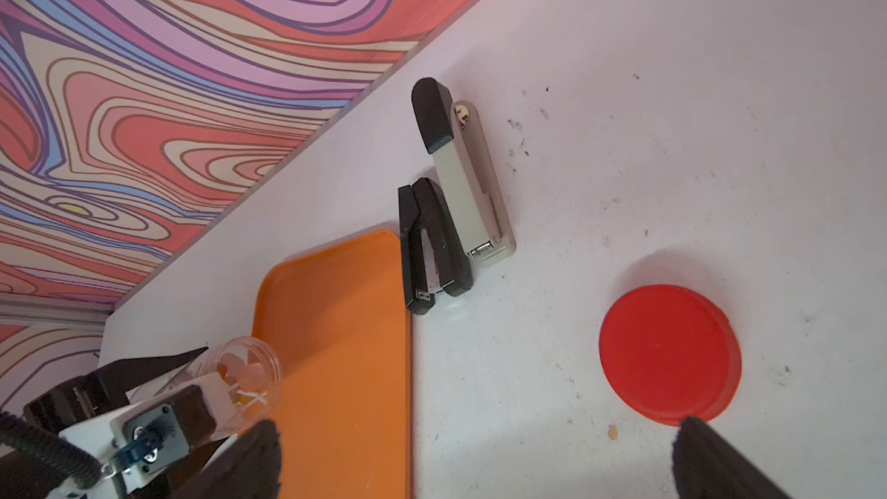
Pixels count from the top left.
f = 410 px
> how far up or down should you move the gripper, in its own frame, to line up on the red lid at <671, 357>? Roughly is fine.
8 centimetres down
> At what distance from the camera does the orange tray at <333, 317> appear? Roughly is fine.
about 41 centimetres
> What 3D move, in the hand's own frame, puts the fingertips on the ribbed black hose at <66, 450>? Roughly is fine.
20 centimetres left / 10 centimetres down / 6 centimetres forward
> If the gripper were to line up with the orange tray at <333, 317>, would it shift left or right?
left
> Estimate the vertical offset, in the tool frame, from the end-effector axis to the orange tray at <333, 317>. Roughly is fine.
18 centimetres down
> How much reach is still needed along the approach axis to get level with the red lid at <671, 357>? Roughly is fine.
about 10 centimetres
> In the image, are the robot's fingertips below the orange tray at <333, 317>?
yes
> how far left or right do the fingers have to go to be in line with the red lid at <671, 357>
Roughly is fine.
10 centimetres right
